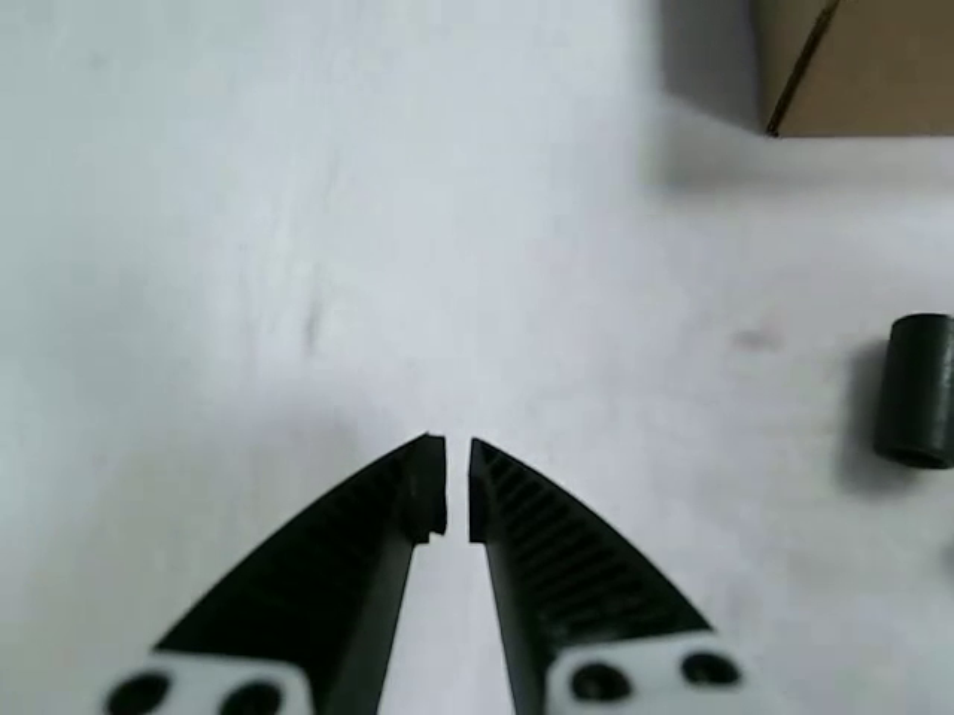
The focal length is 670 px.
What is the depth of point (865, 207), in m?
0.19
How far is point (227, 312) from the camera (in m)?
0.20
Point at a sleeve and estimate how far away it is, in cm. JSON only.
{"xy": [913, 391], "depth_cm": 15.5}
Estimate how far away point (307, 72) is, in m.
0.23
